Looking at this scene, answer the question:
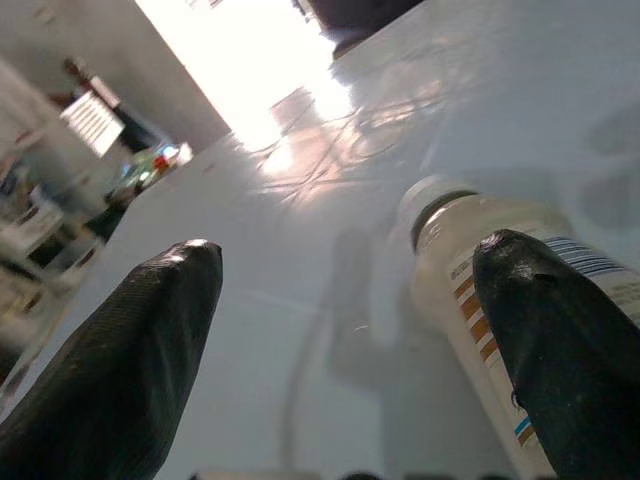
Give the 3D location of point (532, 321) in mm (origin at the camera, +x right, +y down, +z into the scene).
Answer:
(39, 15, 75)

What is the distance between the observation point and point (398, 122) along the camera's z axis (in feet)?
1.104

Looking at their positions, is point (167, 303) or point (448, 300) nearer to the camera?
point (167, 303)

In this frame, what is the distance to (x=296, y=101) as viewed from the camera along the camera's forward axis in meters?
0.574

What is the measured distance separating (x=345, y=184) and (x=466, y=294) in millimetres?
196

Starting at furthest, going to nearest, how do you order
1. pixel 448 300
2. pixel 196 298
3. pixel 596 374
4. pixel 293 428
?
pixel 293 428 > pixel 448 300 > pixel 196 298 > pixel 596 374

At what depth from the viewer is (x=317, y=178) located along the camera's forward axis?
0.342m

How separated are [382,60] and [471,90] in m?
0.219

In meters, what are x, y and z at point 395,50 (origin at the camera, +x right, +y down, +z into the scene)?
(0.090, -0.234, 0.498)

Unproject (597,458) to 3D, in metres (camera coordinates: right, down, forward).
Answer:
(0.042, 0.034, 0.062)

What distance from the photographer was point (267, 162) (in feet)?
1.464

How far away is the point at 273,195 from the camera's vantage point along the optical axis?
36.8 centimetres

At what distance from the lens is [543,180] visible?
195 mm

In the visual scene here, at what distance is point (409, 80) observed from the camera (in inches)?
15.56

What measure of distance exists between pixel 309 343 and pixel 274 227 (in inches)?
5.39

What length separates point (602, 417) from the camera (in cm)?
6.0

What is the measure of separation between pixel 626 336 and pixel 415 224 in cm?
9.9

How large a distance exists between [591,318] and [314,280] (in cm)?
17.9

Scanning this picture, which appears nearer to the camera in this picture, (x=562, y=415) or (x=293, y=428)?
(x=562, y=415)

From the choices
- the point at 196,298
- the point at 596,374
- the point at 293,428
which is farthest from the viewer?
the point at 293,428

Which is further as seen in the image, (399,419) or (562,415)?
(399,419)

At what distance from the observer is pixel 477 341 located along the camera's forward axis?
113mm

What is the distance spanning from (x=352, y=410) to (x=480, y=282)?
88 mm
